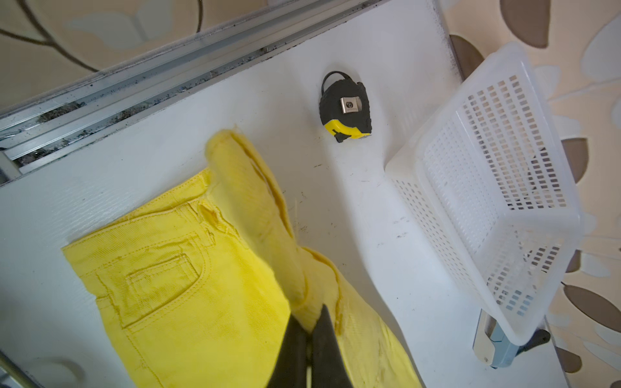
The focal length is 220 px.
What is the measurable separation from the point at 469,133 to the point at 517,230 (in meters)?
0.20

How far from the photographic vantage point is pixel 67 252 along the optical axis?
8.21 inches

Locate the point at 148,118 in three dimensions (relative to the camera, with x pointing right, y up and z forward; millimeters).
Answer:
(-173, 75, 233)

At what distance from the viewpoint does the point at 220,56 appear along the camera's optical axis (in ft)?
0.91

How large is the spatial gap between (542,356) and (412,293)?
0.48 m

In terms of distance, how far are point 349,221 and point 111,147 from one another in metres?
0.29

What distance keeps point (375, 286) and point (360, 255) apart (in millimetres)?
58

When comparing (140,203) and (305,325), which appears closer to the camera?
(305,325)

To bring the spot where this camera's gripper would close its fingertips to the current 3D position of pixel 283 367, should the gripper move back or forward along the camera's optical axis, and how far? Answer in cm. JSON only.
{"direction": "back", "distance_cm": 3.3}

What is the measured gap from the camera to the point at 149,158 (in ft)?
0.76

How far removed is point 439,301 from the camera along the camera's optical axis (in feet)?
1.31

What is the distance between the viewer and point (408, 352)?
1.224 feet

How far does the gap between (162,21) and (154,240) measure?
224mm

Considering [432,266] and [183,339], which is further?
[432,266]

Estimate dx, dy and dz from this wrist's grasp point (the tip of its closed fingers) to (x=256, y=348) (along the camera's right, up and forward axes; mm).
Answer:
(-67, -131, 176)

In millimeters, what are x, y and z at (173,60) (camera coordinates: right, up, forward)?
(-173, 157, 274)

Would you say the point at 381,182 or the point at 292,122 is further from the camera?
the point at 381,182

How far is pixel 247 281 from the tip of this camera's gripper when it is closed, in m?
0.20

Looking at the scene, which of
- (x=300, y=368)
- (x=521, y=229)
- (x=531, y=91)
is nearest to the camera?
(x=300, y=368)

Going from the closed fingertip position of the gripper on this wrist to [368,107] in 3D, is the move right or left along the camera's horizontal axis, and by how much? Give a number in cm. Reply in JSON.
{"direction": "right", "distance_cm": 8.0}

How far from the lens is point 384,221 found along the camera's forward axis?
34.9 cm

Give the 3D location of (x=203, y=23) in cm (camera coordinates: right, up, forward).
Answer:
(-13.5, 20.4, 27.7)

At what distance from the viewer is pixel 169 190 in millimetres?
237

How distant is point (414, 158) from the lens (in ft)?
0.78

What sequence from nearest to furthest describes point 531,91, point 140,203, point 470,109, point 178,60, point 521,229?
1. point 140,203
2. point 178,60
3. point 531,91
4. point 470,109
5. point 521,229

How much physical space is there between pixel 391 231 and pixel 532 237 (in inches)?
11.13

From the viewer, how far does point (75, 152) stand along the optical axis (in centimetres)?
21.1
